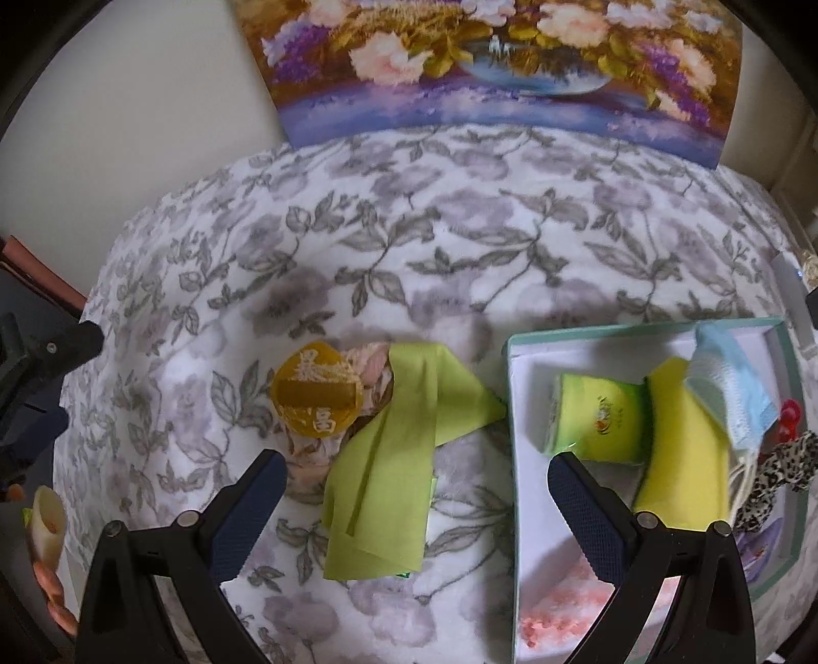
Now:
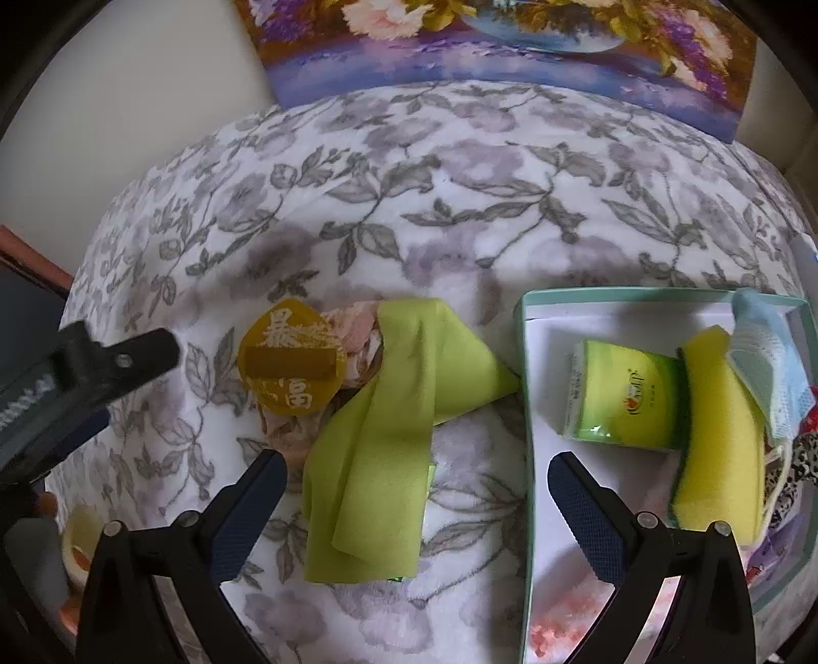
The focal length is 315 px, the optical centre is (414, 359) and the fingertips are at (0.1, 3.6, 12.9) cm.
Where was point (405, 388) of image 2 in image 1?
[412, 415]
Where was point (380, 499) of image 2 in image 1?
[392, 505]
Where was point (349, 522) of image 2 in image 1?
[365, 526]
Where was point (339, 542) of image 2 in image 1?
[357, 542]
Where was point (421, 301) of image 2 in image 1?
[425, 344]
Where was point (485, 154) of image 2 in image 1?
[480, 205]
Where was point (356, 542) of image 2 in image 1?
[371, 541]
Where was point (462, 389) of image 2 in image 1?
[459, 416]
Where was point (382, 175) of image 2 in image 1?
[389, 226]
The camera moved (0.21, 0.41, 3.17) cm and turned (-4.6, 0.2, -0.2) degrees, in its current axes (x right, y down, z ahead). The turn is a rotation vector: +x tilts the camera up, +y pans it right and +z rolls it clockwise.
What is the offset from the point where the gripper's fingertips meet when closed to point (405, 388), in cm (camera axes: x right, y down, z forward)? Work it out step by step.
Match in image 1: (412, 415)
Lens distortion: small
With the camera's turn undone = (412, 415) rotated by (4.6, -0.2, 0.2) degrees = (411, 389)
Shift in x = 411 − 405 = 6 px, too small to triangulate
Estimated depth ≈ 13.3 cm
Right of the camera = (x − centre x) × depth / focal length = (405 − 414) × 13.3 / 315 = -0.4 cm
Down from the camera = (y − centre y) × depth / focal length = (388 − 359) × 13.3 / 315 = 1.2 cm
From the fingertips = (right, down, depth) − fingertips = (-0.4, 1.2, 13.3) − (0.1, 3.6, 12.9) = (-0.5, -2.4, 0.4) cm
Between the fingers? no
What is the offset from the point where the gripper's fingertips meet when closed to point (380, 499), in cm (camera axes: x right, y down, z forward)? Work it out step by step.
Match in image 1: (392, 505)
Lens distortion: too large to triangulate
Estimated depth ≈ 12.1 cm
Right of the camera ≈ -1.4 cm
Down from the camera ≈ 5.8 cm
From the fingertips = (right, down, depth) − fingertips = (-1.4, 5.8, 12.1) − (0.1, 3.6, 12.9) = (-1.5, 2.2, -0.8) cm
Between the fingers? no
